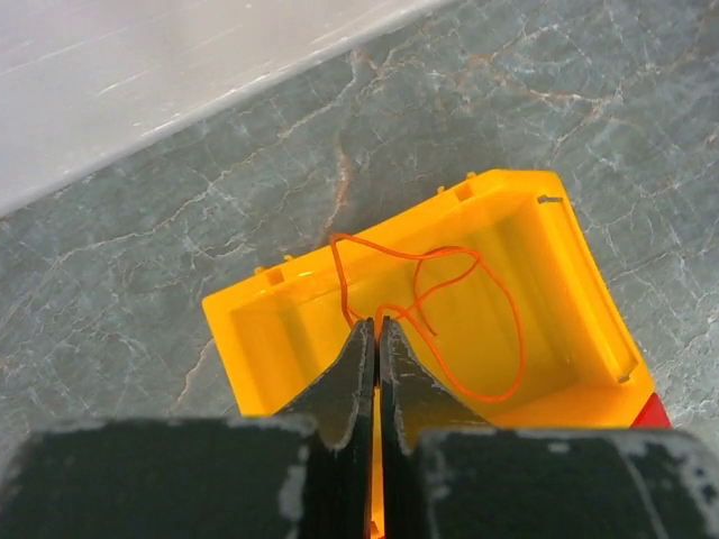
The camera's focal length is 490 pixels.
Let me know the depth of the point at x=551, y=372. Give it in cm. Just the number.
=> 26.0
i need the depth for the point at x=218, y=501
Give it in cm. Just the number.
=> 3.1
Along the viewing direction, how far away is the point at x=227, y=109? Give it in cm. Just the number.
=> 30.4
